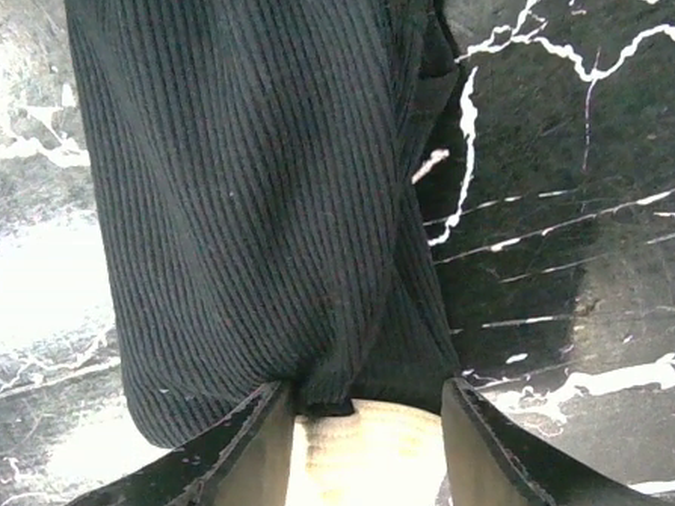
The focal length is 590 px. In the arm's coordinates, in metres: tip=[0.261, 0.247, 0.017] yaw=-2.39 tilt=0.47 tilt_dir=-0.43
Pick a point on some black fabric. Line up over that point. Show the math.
Black fabric: pixel (266, 82)
Spot straight below the gripper: (361, 388)
Error right in the picture ≈ -0.015 m
Error up in the picture ≈ 0.073 m
Picture right, in the arm's axes = (cos(yaw), sin(yaw)) = (cos(-2.39), sin(-2.39)) = (-0.731, -0.683)
Picture up, in the arm's axes = (-sin(yaw), cos(yaw)) = (0.683, -0.731)
Move = error right × picture right + error up × picture up = -0.015 × (-0.731, -0.683) + 0.073 × (0.683, -0.731) = (0.061, -0.043) m
Target = tip + move = (0.261, 0.247) + (0.061, -0.043) = (0.322, 0.204) m
Length of the move = √(0.061² + (-0.043)²) = 0.075 m
Lined up already (within 0.02 m)? 0.075 ≥ 0.02, so no
